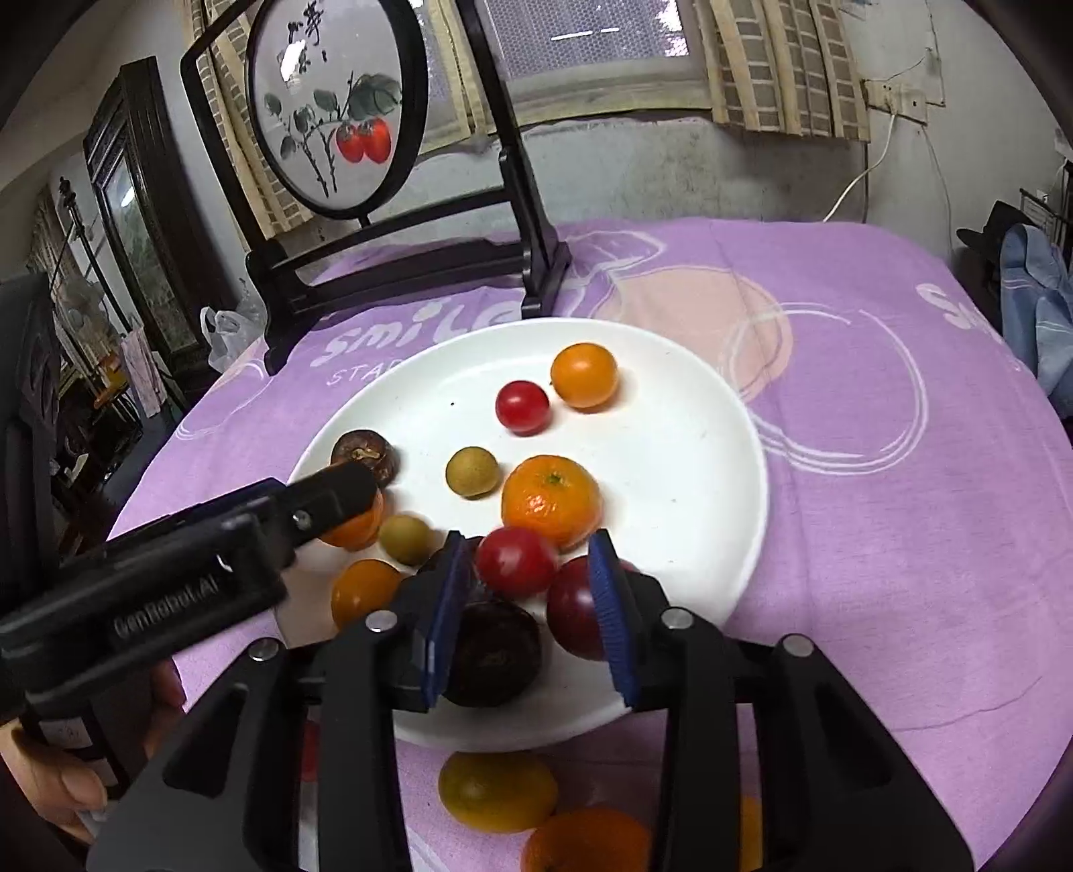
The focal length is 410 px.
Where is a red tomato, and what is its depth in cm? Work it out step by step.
Location: (516, 562)
Edge pixels: (502, 595), (529, 529)
Size in the image = √((529 - 502)² + (595 - 529)²) = 71 px
Real size ≈ 2.6 cm
Distance = focal length × real size / size in the image = 410 × 2.6 / 71 = 15.0 cm
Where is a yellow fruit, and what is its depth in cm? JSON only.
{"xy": [498, 791], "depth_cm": 9.5}
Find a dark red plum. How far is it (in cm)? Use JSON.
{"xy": [577, 614], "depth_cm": 12.5}
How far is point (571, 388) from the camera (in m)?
0.228
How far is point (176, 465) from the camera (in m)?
0.329
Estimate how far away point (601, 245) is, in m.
0.401
